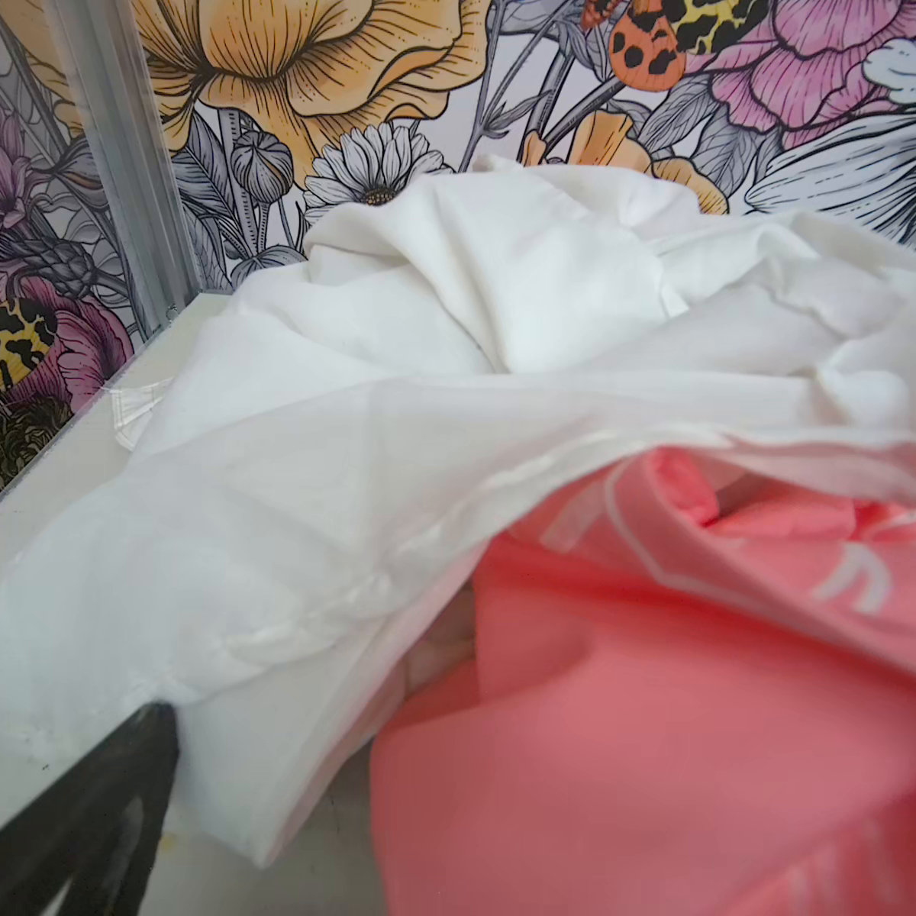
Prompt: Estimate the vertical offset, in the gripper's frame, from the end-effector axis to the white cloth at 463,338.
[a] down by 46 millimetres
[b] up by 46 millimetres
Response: [b] up by 46 millimetres

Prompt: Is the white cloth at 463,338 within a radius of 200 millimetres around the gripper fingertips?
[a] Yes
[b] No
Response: [a] Yes

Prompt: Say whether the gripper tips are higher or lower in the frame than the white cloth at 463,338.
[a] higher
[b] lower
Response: [b] lower

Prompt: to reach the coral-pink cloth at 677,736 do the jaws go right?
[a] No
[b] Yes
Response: [b] Yes

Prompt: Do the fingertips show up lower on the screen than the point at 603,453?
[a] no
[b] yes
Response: [b] yes

